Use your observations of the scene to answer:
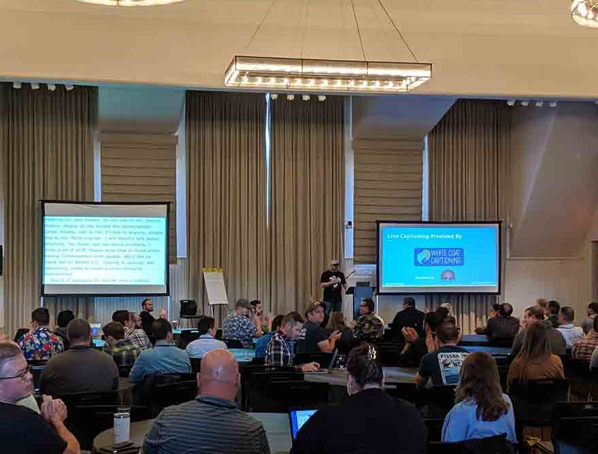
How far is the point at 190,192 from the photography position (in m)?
15.5

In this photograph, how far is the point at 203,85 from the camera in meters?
12.0

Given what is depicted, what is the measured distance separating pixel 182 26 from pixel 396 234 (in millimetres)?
5719

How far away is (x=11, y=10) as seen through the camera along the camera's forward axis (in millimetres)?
11619

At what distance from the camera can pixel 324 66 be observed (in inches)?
413

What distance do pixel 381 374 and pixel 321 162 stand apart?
40.1 ft

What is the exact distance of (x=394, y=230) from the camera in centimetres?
1578

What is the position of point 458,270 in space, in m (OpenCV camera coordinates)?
(2.84, 0.77, 15.92)

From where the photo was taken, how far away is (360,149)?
1597 centimetres

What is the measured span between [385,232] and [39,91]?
6390mm

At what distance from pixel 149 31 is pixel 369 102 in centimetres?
448

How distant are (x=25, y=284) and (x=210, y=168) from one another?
3659 mm

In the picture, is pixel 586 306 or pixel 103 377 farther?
pixel 586 306

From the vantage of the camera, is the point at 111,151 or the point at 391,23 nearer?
the point at 391,23

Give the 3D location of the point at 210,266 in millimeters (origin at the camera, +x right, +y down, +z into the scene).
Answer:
(-1532, 677, 15417)

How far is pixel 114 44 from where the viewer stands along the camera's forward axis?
11.9m

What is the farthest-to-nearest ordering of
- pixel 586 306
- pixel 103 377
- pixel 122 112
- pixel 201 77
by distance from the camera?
pixel 586 306 > pixel 122 112 > pixel 201 77 > pixel 103 377

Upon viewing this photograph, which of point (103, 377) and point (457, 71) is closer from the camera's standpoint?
point (103, 377)

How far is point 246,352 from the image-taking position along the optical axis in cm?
887

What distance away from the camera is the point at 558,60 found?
43.1 feet

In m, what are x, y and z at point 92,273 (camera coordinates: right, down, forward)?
(-3.34, 0.76, 14.42)

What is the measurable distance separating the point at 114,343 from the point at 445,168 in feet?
31.6

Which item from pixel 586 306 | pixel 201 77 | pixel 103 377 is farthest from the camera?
pixel 586 306
